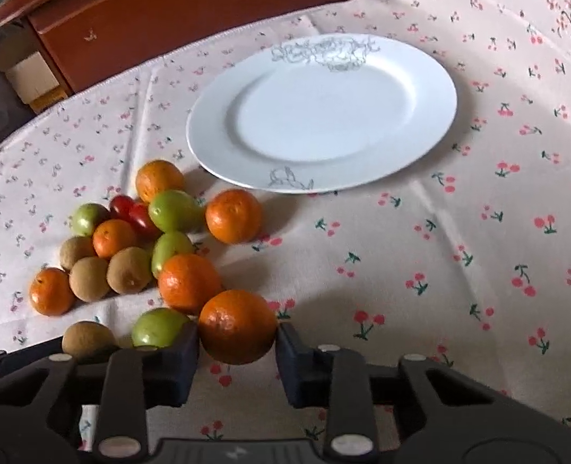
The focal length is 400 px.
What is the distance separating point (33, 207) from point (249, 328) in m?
0.29

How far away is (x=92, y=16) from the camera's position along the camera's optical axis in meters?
0.37

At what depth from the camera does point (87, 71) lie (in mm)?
417

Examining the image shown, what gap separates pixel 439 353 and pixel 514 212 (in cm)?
9.4

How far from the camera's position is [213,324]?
13.5cm

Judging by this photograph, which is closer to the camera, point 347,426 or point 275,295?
point 347,426

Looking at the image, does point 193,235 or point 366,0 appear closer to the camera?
point 193,235

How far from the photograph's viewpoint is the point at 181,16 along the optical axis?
0.40 meters

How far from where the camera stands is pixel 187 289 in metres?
0.19

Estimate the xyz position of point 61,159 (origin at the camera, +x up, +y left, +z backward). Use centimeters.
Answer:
(7.6, 22.7, -35.5)

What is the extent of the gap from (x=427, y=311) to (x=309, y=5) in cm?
38.6

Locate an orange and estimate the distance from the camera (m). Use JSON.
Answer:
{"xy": [238, 326], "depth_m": 0.133}

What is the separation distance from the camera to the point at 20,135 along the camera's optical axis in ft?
1.39

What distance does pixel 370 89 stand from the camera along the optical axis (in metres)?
0.29

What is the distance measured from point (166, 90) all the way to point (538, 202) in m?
0.35

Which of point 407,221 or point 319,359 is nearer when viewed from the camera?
point 319,359

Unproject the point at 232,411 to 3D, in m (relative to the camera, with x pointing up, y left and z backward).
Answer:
(-0.082, 0.022, -0.166)

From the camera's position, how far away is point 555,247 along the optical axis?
175 mm
